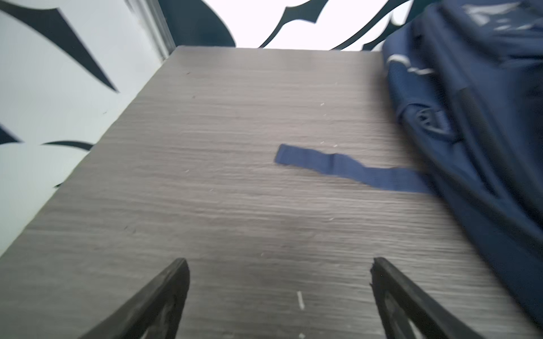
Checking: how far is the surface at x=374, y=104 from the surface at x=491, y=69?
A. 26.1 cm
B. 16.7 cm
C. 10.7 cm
C

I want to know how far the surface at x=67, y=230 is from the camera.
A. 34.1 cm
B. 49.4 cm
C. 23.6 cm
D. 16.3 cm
D

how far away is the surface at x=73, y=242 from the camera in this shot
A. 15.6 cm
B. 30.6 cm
A

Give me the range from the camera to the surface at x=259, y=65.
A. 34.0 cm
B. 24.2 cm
A

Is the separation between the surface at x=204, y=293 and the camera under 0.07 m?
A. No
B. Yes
A

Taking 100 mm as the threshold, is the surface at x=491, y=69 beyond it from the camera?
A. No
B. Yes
B

